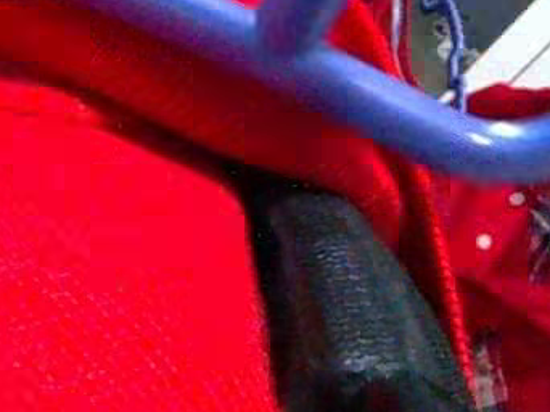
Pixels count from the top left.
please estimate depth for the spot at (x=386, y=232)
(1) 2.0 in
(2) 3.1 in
(2) 3.1 in

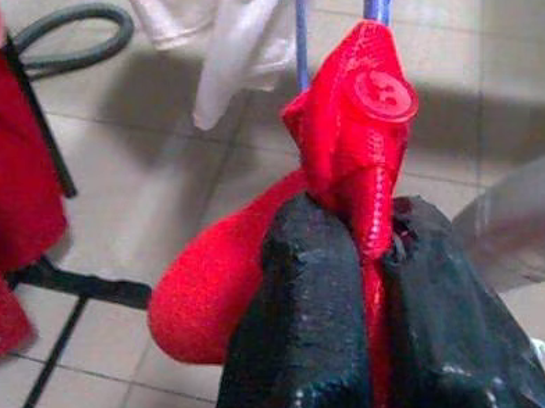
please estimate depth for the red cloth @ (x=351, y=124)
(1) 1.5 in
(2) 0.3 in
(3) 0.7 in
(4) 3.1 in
(4) 3.1 in

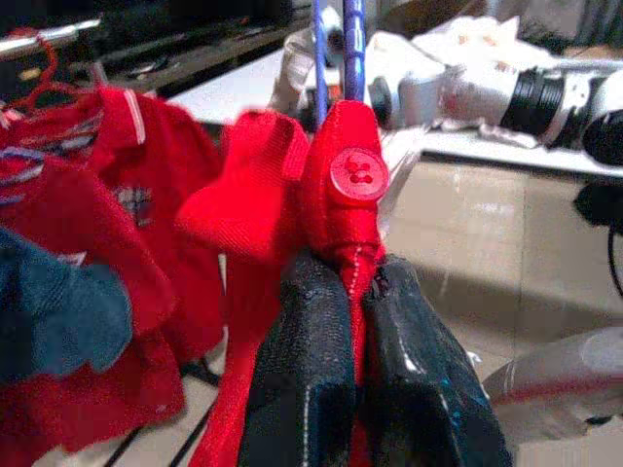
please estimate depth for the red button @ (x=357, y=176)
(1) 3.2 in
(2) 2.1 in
(1) 3.2 in

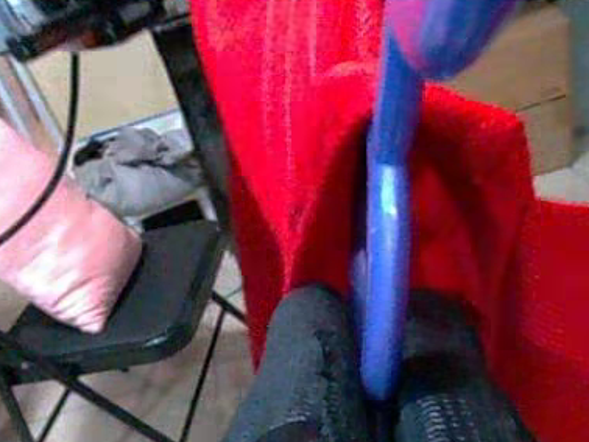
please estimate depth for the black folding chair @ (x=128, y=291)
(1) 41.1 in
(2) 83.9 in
(1) 41.1 in

